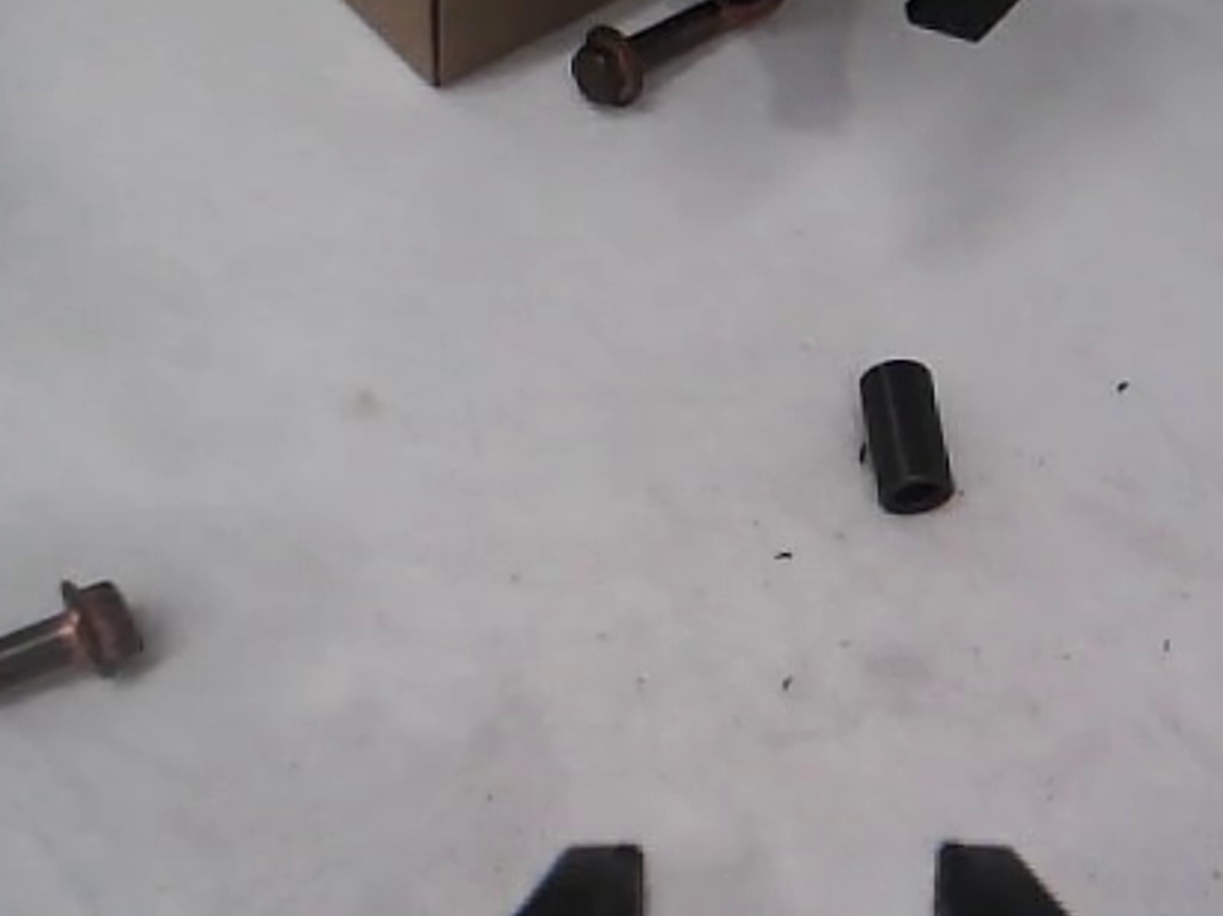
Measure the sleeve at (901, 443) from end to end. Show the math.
Physical size ≈ 3.7 cm
Opposite edges: (885, 361), (916, 512)
Size in the image = √((916 − 885)² + (512 − 361)²) = 154 px
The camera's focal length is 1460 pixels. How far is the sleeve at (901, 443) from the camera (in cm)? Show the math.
Depth = focal length × physical size ÷ size in the image = 1460 × 3.7 ÷ 154 = 35.1 cm
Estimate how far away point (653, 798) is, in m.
0.302
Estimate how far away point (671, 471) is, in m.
0.340
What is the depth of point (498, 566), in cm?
32.0
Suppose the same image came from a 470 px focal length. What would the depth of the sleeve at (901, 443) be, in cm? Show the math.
Depth = focal length × physical size ÷ size in the image = 470 × 3.7 ÷ 154 = 11.3 cm
